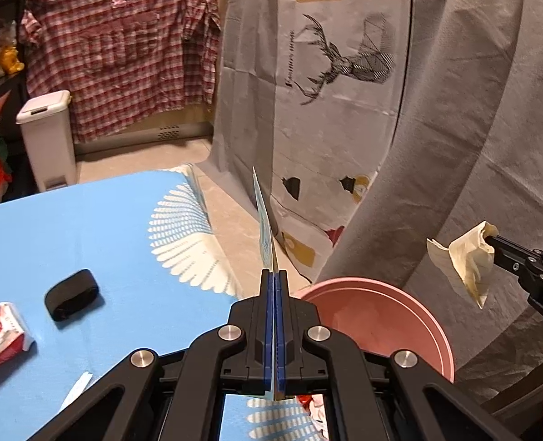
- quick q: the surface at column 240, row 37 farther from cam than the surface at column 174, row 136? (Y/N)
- N
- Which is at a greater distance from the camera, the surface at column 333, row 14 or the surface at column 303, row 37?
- Of the pair the surface at column 333, row 14 and the surface at column 303, row 37, the one farther out is the surface at column 303, row 37.
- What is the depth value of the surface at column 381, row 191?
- The distance between the lens and the surface at column 381, row 191 is 39 cm.
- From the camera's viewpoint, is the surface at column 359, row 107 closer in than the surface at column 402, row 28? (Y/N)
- N
